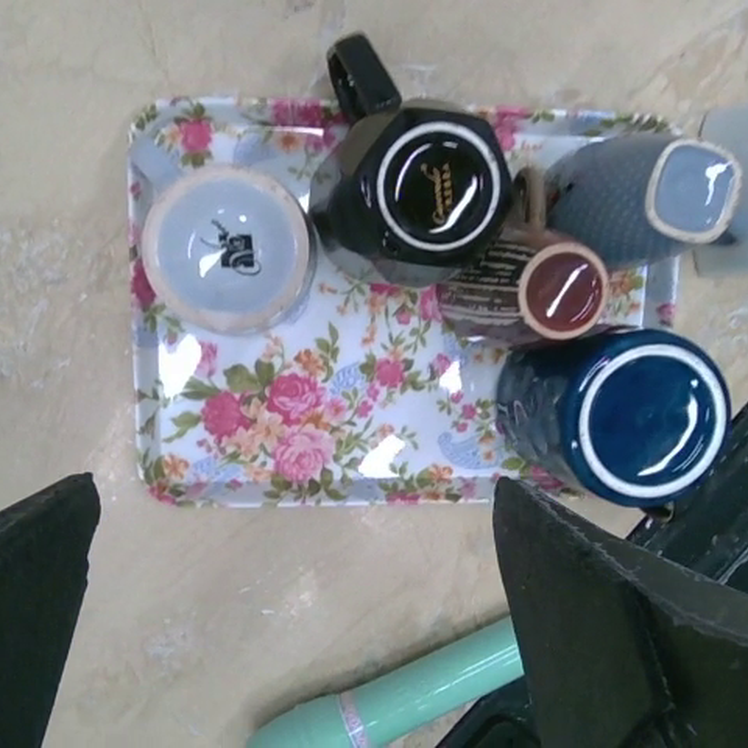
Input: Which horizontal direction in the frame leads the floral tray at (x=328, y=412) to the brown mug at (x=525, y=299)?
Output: right
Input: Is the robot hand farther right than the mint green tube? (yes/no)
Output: no
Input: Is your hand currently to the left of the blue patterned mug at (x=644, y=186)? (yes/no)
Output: yes
